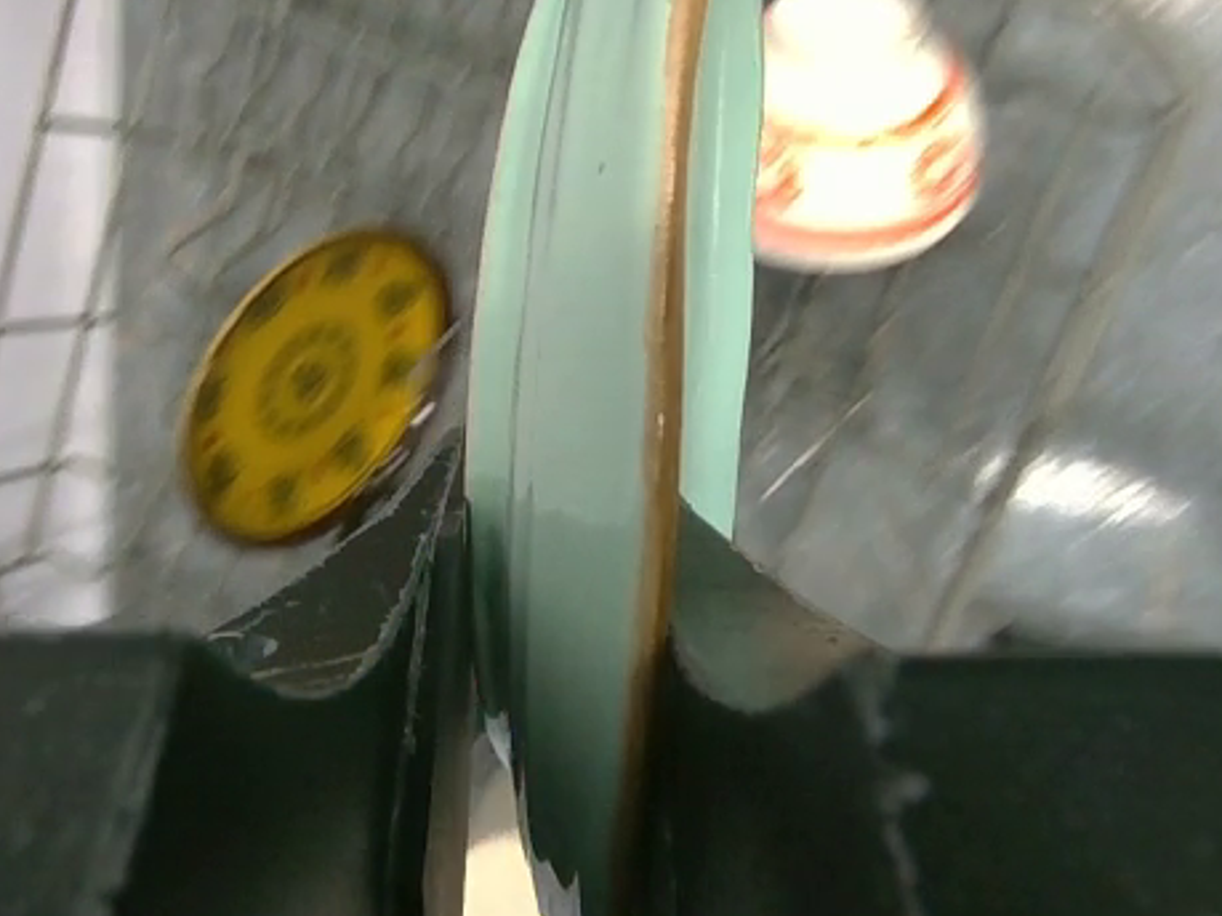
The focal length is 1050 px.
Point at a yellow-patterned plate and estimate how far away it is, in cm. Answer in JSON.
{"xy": [310, 390], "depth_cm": 44.6}
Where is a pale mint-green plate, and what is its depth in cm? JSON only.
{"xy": [611, 323], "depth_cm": 9.7}
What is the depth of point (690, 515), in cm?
10.7
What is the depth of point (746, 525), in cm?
45.4
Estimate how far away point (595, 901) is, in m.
0.098
